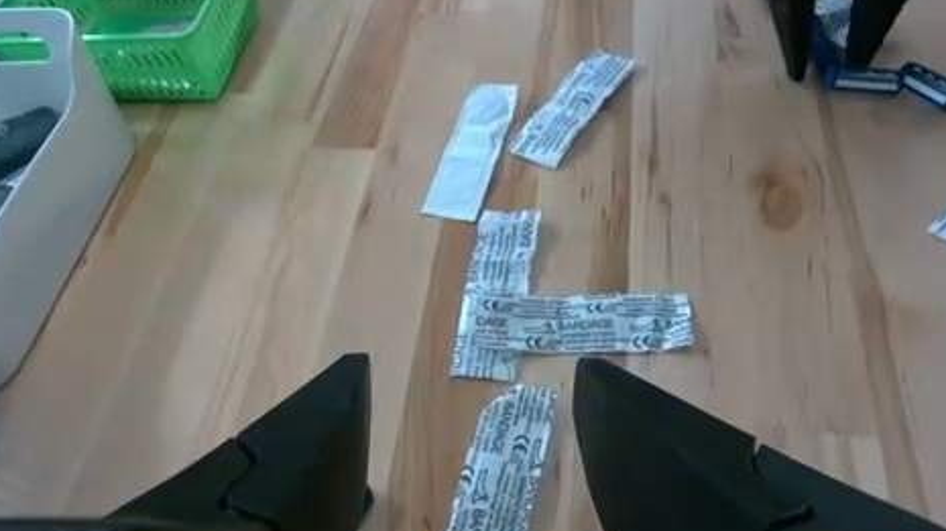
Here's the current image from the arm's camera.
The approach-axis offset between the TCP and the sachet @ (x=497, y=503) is 101 mm.
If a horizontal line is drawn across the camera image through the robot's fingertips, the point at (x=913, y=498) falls below it.
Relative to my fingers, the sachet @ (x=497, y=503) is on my right.
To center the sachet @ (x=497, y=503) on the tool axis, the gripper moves 19 mm to the right and 102 mm down.
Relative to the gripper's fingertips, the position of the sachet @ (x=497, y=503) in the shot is lower.
